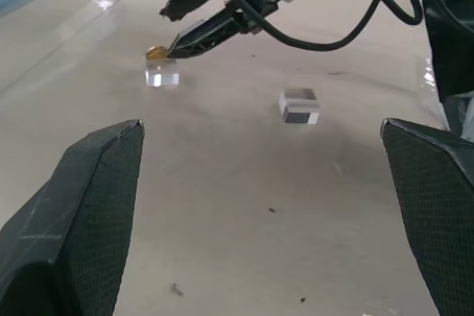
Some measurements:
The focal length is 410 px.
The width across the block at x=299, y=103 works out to 3.3 centimetres.
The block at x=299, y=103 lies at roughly 35.2 centimetres from the camera.
